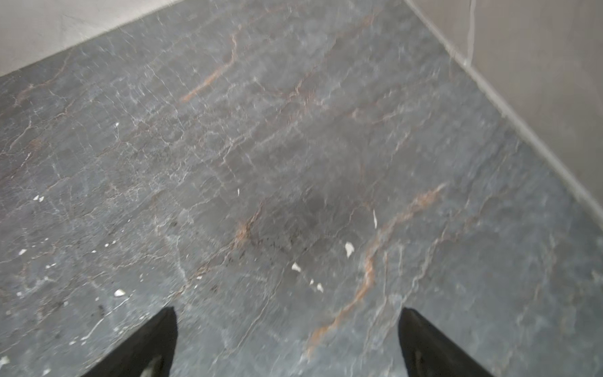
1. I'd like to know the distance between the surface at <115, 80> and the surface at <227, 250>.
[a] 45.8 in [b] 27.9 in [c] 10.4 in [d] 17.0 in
c
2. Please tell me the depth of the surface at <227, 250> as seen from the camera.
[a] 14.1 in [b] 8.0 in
b
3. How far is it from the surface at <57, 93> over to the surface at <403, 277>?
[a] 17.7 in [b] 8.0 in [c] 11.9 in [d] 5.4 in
a
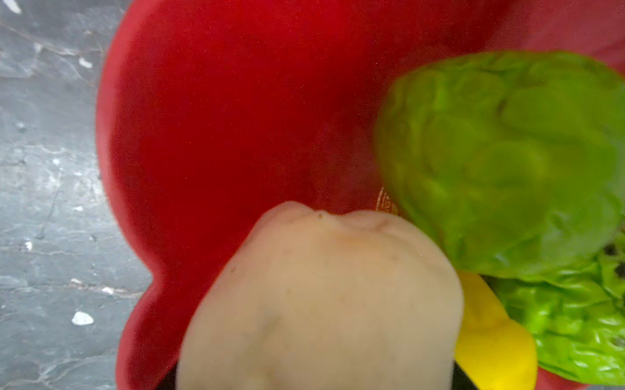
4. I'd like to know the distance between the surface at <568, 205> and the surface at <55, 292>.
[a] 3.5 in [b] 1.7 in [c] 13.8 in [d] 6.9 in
d
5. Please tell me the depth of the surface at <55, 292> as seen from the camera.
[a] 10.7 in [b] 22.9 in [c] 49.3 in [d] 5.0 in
d
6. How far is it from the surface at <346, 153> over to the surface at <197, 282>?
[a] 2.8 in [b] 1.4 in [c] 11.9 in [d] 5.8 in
a
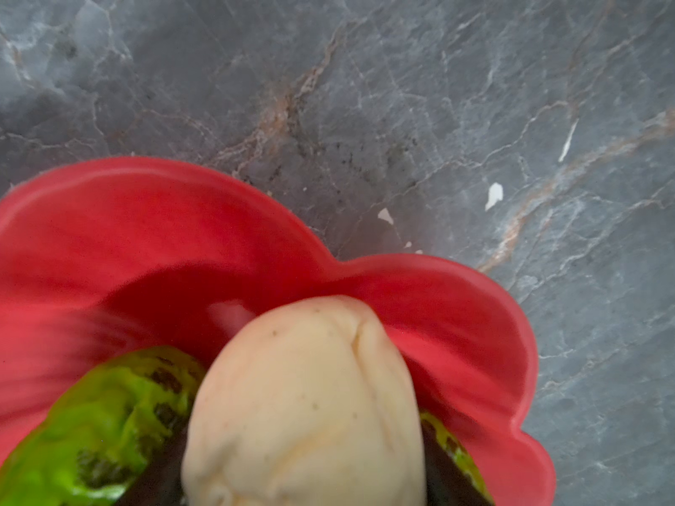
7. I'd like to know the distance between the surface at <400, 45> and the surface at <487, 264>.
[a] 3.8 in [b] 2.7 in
a
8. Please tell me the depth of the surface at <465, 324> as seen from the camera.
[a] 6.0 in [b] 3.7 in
b
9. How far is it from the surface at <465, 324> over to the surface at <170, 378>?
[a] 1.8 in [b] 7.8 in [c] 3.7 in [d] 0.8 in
c
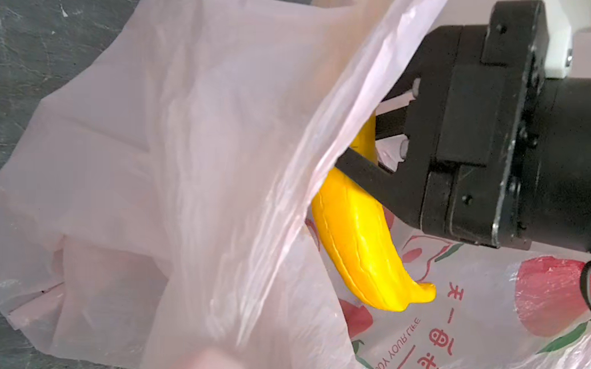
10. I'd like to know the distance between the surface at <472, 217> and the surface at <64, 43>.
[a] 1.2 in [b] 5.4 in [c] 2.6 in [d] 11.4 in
d
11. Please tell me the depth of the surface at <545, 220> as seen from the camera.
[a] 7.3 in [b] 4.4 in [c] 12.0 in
b
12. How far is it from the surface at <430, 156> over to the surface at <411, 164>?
0.3 in
